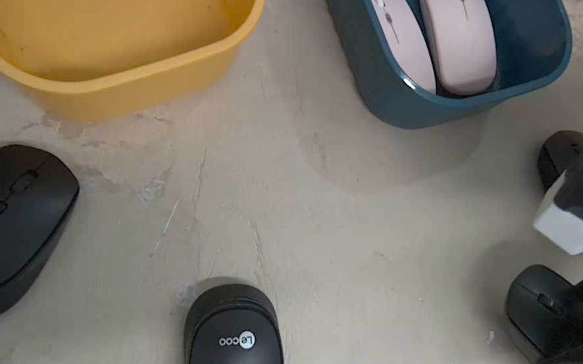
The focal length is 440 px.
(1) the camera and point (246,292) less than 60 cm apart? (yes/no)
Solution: yes
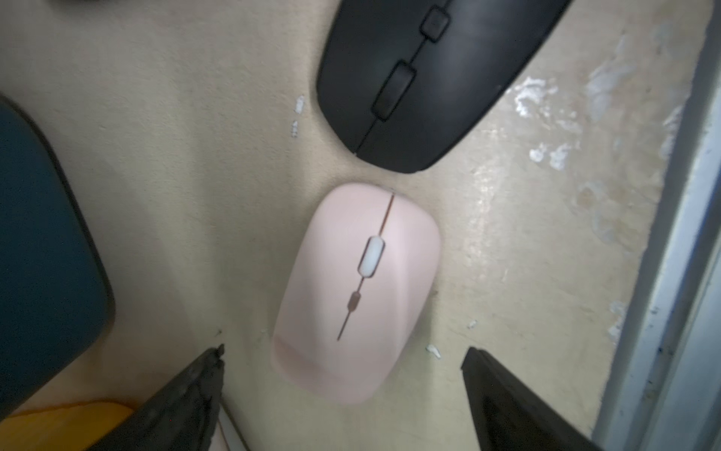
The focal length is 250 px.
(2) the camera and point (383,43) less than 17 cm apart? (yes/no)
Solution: yes
